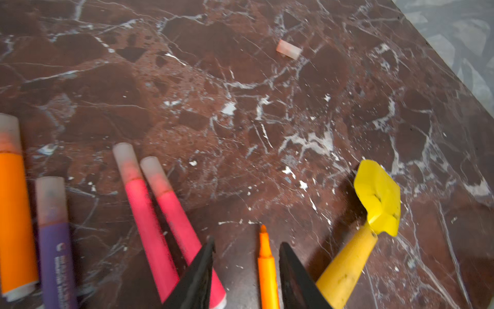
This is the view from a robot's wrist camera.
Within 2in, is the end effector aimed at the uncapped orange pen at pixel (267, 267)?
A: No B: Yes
A
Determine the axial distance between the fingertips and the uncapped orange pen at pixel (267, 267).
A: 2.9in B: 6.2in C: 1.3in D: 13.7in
C
